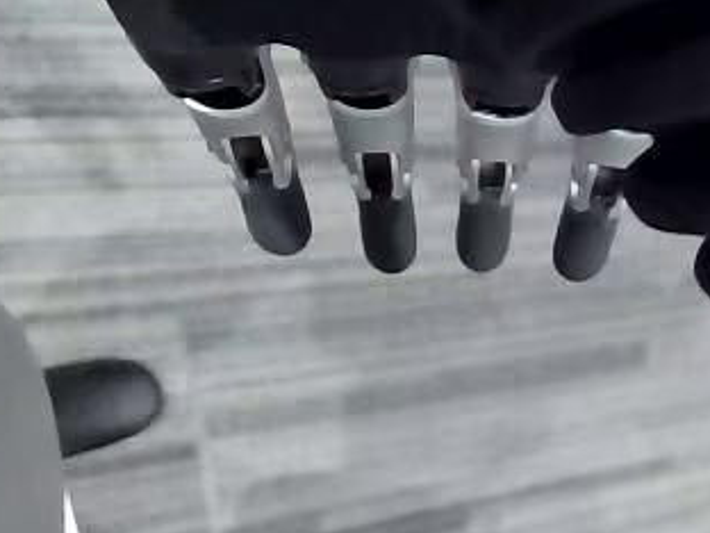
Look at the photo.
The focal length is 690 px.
How far from the camera would you say pixel (x=110, y=431) is (m)? Round it. Digits only. 0.58
Pixel (x=576, y=92) — depth (m)? Round it. Digits only. 0.08
Need depth of pixel (x=579, y=515) from the camera. Use m. Round it. Digits only. 0.67
